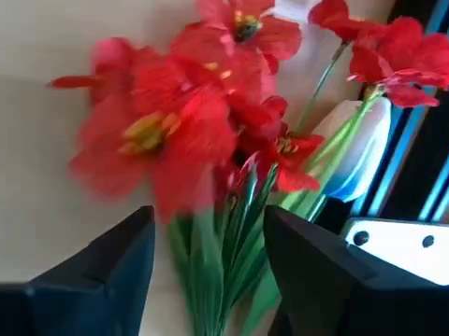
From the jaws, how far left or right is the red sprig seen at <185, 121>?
Left 10 mm
